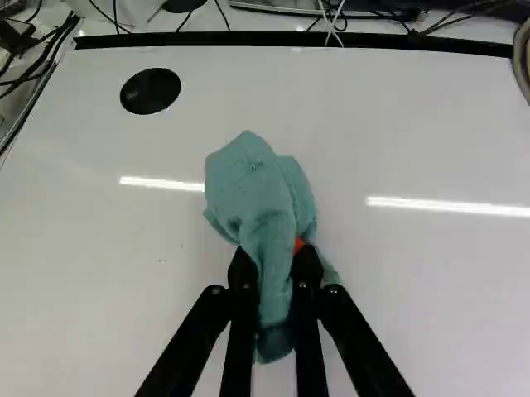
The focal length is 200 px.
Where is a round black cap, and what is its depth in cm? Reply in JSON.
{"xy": [150, 91], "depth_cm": 27.6}
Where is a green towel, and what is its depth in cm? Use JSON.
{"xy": [256, 186], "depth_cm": 13.4}
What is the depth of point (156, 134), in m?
0.252
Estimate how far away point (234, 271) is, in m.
0.115
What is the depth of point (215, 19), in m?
0.313
